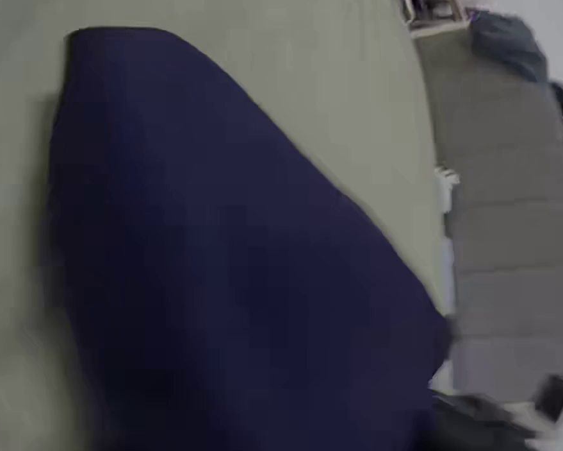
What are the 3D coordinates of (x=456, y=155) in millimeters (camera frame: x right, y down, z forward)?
(459, -195, 884)

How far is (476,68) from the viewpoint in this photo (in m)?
0.914

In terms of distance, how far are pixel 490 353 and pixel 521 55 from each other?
2.718ft

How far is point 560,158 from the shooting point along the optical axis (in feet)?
2.515

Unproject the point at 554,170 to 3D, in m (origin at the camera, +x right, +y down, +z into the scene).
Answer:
(0.705, -0.165, 0.770)

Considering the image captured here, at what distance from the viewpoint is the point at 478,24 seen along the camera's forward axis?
34.20 inches

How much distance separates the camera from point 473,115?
0.891m

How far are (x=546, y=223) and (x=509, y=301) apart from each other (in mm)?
222

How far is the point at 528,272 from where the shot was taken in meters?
0.735

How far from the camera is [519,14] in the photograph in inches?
88.80

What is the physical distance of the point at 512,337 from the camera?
2.348ft

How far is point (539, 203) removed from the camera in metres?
0.763
